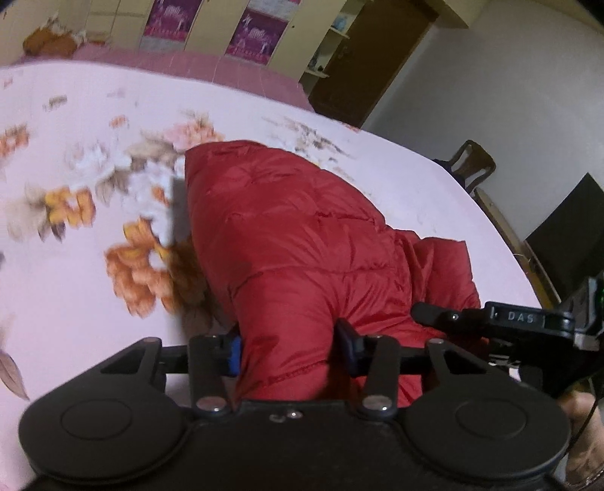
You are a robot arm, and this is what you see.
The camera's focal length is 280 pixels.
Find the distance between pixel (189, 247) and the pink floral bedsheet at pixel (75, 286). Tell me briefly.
It's about 107 millimeters.
